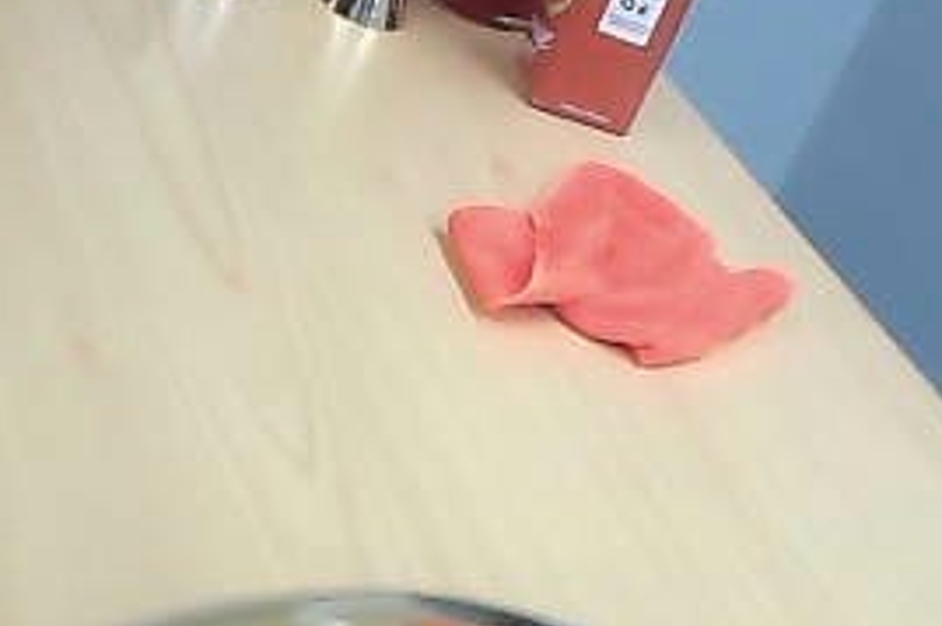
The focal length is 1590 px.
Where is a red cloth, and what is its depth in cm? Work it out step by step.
Position in the image: (604, 250)
Edges: (460, 208), (772, 314)
Size in the image = √((772 − 460)² + (314 − 208)²) = 330 px
True size ≈ 16.4 cm
Distance from the camera = focal length × true size ÷ size in the image = 1590 × 16.4 ÷ 330 = 79.0 cm
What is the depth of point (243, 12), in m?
0.867
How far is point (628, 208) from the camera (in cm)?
80.4
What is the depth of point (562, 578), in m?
0.581
